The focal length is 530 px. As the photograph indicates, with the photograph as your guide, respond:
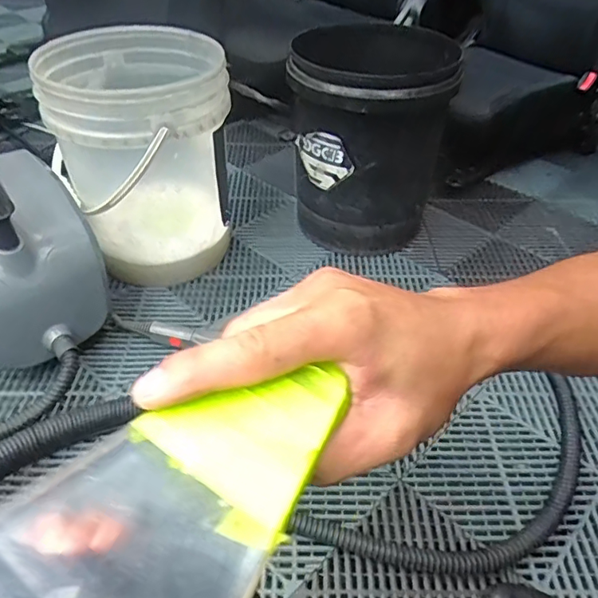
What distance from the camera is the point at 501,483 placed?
2.292ft

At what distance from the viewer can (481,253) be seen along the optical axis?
1.04m

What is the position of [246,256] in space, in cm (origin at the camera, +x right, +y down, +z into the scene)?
(-10.2, -8.3, 102.9)

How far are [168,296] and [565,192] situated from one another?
0.90m

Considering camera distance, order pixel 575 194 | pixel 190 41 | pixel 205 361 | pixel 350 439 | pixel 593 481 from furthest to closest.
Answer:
pixel 575 194
pixel 190 41
pixel 593 481
pixel 350 439
pixel 205 361

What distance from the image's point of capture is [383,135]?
2.827 feet

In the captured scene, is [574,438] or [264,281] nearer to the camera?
[574,438]

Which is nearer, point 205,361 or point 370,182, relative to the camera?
point 205,361

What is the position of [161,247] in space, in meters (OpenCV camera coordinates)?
(-0.237, -0.089, 0.909)

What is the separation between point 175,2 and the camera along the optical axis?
1.22 m

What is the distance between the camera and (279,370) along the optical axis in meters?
0.20

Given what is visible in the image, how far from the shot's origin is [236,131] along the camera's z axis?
4.536 feet

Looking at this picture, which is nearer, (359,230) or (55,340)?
(55,340)

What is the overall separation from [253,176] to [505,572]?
92.0 cm

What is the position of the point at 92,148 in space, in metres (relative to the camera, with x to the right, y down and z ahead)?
(-0.310, -0.226, 0.792)

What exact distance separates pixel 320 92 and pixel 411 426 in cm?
71.0

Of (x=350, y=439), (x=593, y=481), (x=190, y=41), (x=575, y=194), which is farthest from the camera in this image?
(x=575, y=194)

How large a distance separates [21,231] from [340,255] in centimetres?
54.6

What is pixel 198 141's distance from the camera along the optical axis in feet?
2.67

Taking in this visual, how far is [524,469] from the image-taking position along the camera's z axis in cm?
71.2

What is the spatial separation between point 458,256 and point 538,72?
0.65 m

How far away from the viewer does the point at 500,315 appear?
262mm

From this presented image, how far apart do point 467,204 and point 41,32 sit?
1.58 meters
